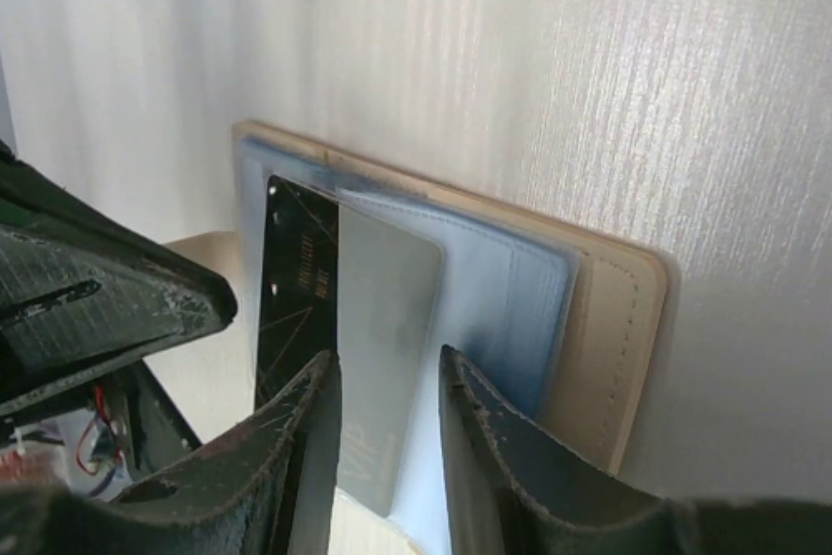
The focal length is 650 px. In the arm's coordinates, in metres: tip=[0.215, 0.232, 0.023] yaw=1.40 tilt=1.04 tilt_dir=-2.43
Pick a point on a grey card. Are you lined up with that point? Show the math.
Grey card: pixel (387, 266)
Going straight down, the gripper lands at: (432, 352)
Error right in the picture ~ -0.017 m
Error up in the picture ~ 0.017 m
Picture right, in the arm's axes = (cos(yaw), sin(yaw)) = (cos(1.40), sin(1.40)) = (0.170, 0.985)
Picture up, in the arm's axes = (-sin(yaw), cos(yaw)) = (-0.985, 0.170)
Move = error right * picture right + error up * picture up = -0.017 * (0.170, 0.985) + 0.017 * (-0.985, 0.170) = (-0.020, -0.014) m
Goal = tip + move = (0.215, 0.232) + (-0.020, -0.014) = (0.195, 0.218) m
Length of the move = sqrt((-0.020)**2 + (-0.014)**2) = 0.024 m
Lined up (within 0.02 m)? 0.024 >= 0.02, so no
